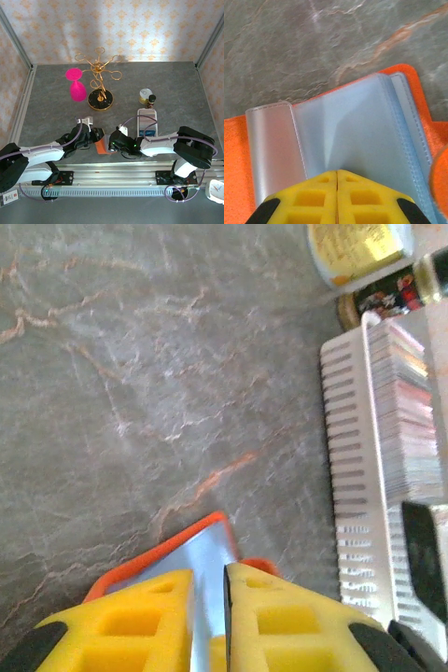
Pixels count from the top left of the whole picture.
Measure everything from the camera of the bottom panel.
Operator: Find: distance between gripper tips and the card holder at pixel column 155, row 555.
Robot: 6.4cm in a straight line.
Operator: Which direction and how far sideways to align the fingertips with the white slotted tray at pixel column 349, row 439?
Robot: Just about 10.0cm right.
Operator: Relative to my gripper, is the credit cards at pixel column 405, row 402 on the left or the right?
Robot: right
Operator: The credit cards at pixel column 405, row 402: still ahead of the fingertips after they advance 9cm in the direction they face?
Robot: Yes
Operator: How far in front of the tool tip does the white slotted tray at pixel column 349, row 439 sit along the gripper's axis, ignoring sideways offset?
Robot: 17.3cm.
